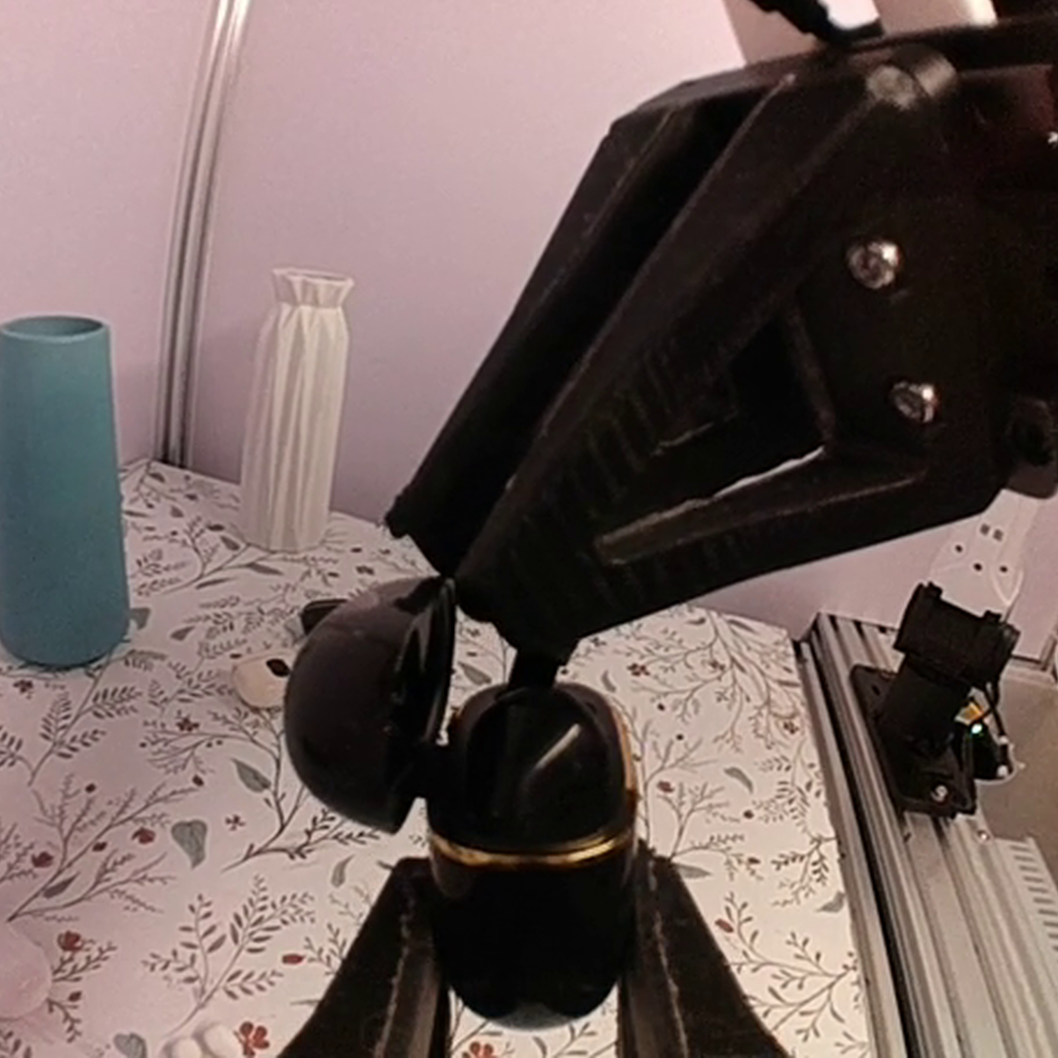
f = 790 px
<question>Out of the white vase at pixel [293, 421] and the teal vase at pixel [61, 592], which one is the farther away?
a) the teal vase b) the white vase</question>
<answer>b)</answer>
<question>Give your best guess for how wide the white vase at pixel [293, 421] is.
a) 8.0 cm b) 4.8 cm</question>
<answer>a)</answer>
